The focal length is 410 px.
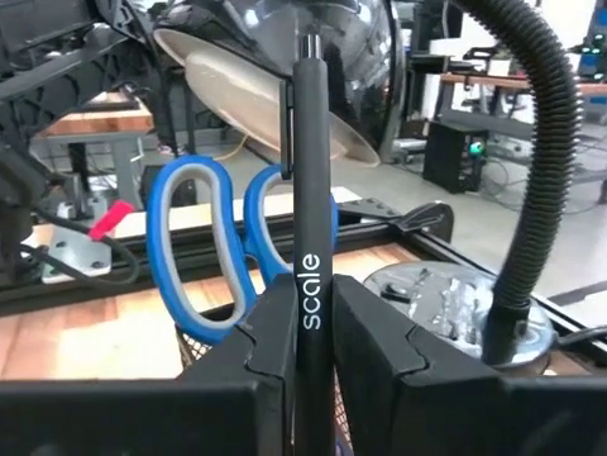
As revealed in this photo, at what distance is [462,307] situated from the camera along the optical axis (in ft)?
0.92

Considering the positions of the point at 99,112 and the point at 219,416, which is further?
the point at 99,112

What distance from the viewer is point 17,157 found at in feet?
0.89

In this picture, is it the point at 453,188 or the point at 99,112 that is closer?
the point at 99,112

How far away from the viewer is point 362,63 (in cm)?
17.6

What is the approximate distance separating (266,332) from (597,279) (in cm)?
244.2

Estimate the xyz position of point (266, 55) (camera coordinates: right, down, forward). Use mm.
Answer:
(-16, -74, 174)

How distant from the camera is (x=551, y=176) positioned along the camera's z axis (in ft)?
0.74

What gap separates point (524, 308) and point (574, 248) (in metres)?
2.48

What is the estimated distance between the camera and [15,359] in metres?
0.26

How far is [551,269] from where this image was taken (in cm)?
212.1

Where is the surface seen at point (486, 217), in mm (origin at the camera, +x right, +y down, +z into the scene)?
(1191, -71, 2740)

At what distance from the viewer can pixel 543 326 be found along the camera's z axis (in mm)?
262

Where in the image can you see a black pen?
(311, 152)

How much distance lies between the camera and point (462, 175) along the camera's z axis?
121.26 inches

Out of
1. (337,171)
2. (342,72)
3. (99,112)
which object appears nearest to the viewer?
(342,72)

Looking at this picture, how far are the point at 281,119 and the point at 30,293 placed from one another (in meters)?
0.28

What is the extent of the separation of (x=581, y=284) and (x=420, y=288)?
2096mm
